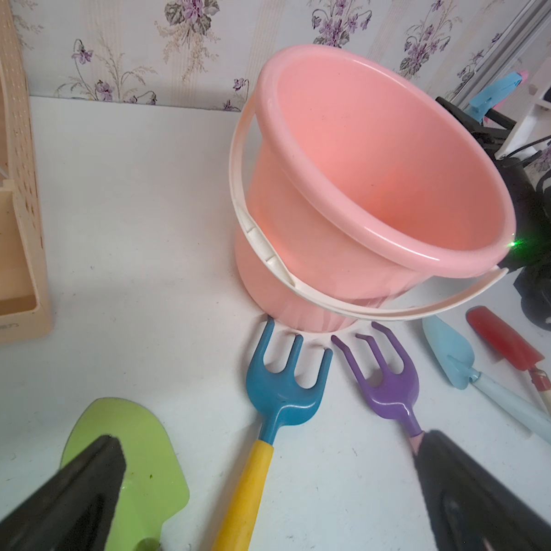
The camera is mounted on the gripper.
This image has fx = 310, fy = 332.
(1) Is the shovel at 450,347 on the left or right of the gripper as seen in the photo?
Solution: right
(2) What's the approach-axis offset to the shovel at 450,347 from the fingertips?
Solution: approximately 24.3 centimetres
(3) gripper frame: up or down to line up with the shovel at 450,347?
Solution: down
